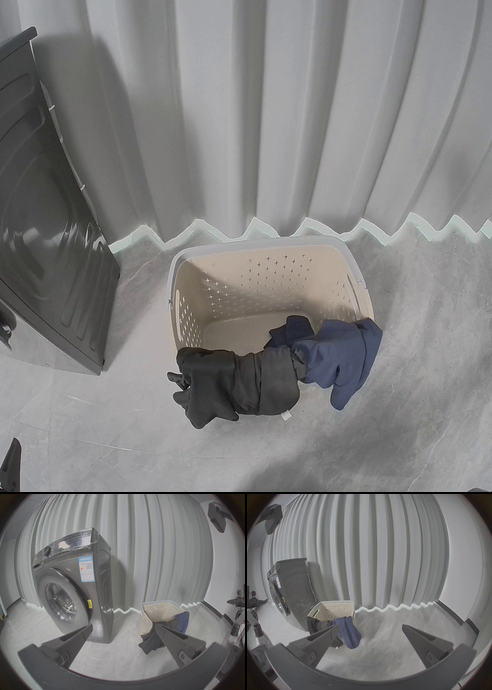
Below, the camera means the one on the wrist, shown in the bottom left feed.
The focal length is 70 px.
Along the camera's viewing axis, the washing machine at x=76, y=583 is 27.8 centimeters out.
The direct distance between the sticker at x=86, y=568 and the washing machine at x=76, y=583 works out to 9.3 centimeters.
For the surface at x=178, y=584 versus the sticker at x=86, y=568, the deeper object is the surface at x=178, y=584.
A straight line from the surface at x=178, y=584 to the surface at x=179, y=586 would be 12.9 centimeters long.
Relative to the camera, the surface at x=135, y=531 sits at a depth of 62.7 centimeters.
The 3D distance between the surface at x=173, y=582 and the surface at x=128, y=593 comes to 72.3 centimeters.
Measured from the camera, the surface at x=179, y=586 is 90.6 centimeters away.
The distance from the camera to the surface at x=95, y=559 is 24.6 centimeters.
